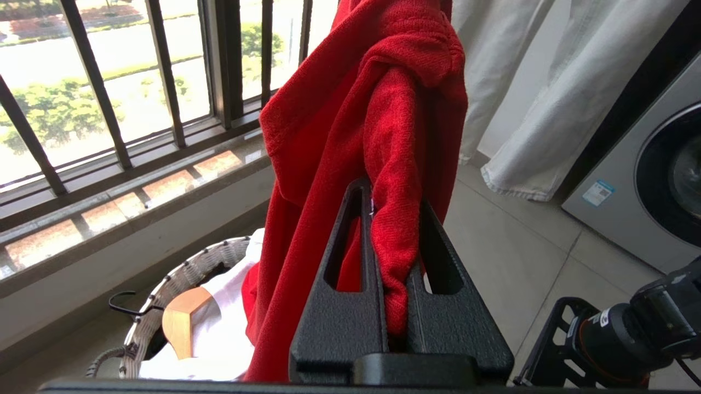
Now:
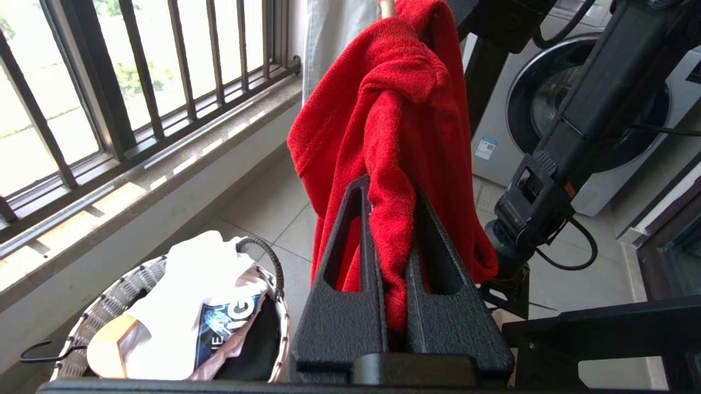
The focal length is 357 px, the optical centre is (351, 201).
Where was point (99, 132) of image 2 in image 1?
[214, 97]
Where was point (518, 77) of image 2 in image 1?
[666, 124]
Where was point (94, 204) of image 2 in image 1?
[195, 166]
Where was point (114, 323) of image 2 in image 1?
[191, 293]
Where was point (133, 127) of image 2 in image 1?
[244, 97]
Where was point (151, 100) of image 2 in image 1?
[266, 73]
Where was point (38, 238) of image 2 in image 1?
[143, 188]
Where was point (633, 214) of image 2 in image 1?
out of view
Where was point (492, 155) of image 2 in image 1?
[603, 202]
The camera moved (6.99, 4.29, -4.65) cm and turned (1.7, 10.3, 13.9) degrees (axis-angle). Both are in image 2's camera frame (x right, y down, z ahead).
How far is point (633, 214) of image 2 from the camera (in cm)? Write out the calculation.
Same point in image 1: out of view, so can't triangulate
Estimated depth ≈ 141.5 cm
